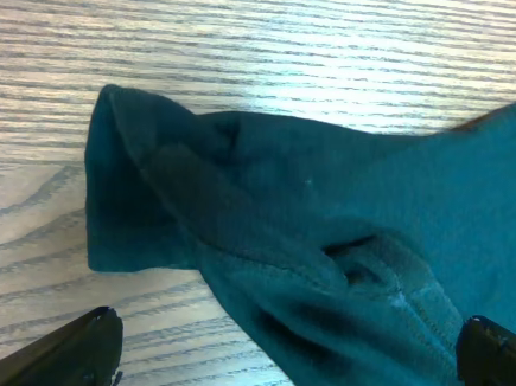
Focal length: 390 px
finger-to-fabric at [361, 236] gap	7.8 centimetres
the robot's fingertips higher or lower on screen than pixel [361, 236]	lower
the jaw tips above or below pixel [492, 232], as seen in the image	below
